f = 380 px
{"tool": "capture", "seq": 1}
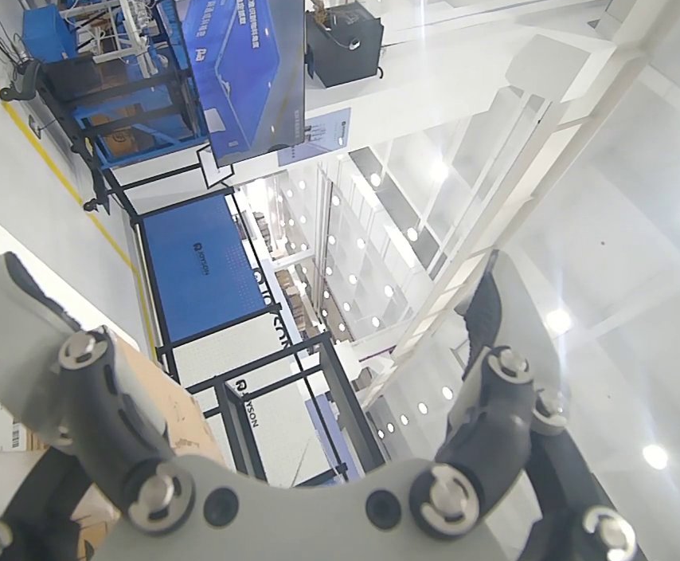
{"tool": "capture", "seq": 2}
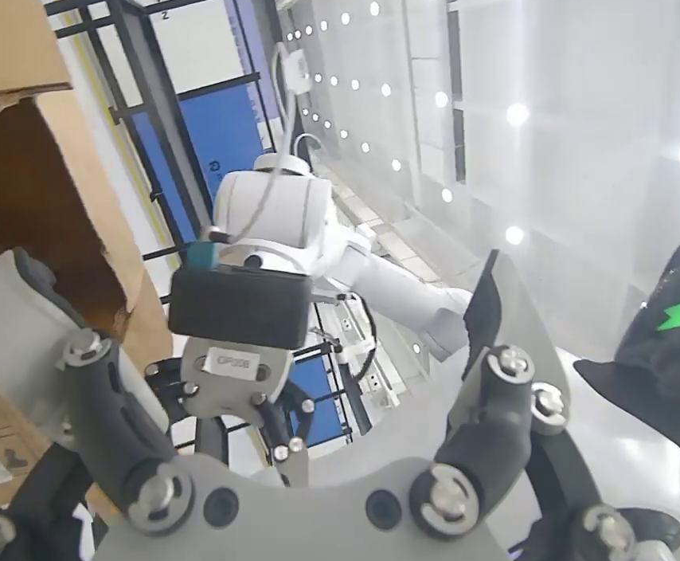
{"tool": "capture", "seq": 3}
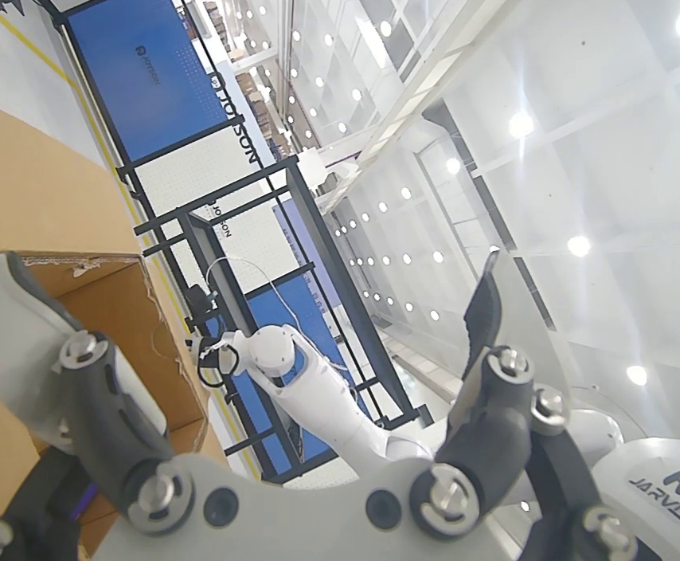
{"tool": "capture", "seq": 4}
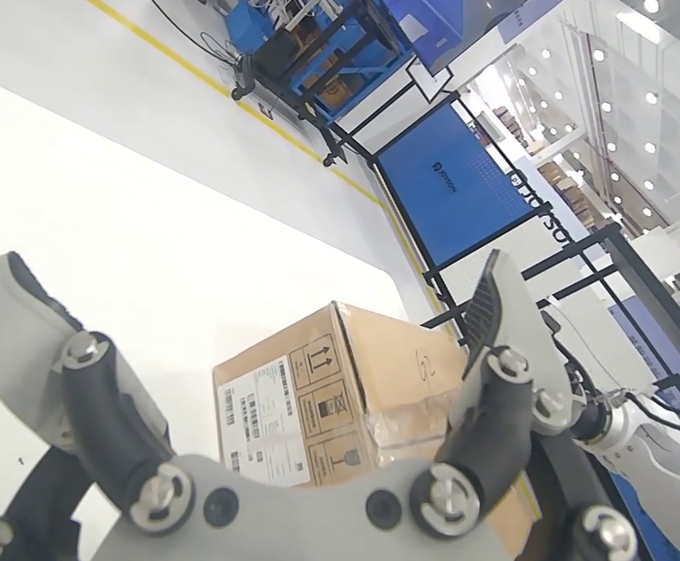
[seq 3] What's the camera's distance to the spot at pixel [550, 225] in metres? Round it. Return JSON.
{"estimate_m": 5.2}
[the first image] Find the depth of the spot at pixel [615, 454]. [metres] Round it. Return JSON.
{"estimate_m": 4.8}
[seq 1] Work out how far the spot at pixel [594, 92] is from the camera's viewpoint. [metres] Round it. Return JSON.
{"estimate_m": 4.0}
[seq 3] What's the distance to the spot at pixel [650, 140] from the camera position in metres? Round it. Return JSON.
{"estimate_m": 3.9}
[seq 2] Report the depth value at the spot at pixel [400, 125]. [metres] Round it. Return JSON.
{"estimate_m": 6.1}
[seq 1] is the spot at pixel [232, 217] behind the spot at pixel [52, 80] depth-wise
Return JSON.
{"estimate": true}
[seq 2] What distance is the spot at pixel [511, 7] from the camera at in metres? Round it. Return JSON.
{"estimate_m": 4.3}
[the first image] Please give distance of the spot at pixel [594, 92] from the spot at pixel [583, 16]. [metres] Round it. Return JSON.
{"estimate_m": 0.8}
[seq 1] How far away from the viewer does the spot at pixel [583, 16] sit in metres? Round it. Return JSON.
{"estimate_m": 3.6}
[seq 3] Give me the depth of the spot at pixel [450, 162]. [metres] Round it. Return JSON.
{"estimate_m": 5.9}
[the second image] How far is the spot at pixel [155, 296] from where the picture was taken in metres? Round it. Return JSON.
{"estimate_m": 0.5}
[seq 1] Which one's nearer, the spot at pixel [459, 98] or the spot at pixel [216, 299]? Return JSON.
{"estimate": "spot at pixel [216, 299]"}
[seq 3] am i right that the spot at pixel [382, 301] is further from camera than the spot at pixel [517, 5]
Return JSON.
{"estimate": true}
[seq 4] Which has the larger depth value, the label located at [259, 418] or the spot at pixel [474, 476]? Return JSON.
{"estimate": "label located at [259, 418]"}
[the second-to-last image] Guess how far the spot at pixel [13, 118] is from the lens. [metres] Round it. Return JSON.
{"estimate_m": 0.3}
